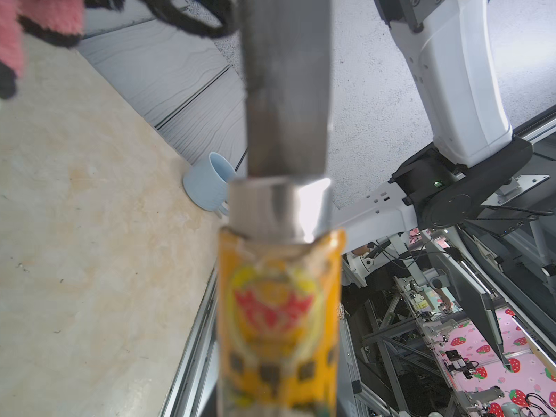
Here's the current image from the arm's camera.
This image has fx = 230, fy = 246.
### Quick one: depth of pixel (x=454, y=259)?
60.9 centimeters

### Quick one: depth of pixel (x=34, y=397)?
18.0 centimeters

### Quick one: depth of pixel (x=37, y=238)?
24.1 centimeters

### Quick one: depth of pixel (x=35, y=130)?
30.3 centimeters

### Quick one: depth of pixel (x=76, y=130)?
35.8 centimeters

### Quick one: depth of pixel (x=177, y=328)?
32.4 centimeters

